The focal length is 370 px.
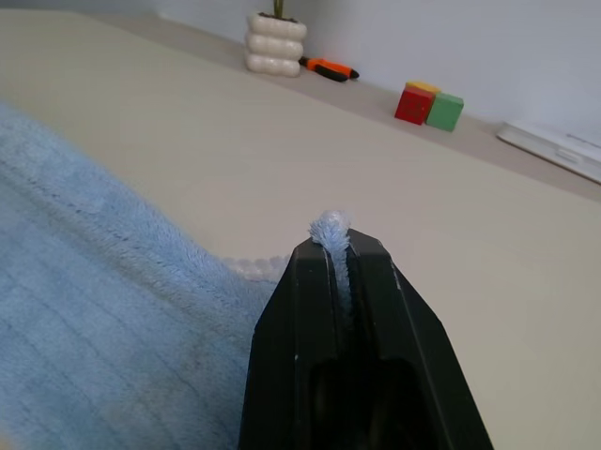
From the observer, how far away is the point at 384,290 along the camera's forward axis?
0.225ft

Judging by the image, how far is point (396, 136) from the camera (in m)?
0.450

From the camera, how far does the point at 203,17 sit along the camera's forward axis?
79.2 cm

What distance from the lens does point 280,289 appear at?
3.01 inches

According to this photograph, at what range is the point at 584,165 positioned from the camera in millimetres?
457

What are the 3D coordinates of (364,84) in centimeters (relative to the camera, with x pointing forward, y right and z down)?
(66.7, 12.4, -25.2)

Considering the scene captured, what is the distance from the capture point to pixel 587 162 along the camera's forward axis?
454mm

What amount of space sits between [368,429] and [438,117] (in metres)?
0.521

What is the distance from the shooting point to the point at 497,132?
0.532 m

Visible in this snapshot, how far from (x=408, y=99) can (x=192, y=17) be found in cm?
55.8

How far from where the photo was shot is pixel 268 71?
23.27 inches

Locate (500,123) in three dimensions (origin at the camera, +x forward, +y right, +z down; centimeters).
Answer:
(59.2, 32.8, -16.3)

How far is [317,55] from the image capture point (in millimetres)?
704

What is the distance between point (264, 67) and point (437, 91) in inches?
10.48

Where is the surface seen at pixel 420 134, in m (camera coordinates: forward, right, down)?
(0.474, 0.159, -0.115)

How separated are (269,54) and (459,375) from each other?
600 millimetres

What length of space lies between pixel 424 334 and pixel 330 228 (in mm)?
33
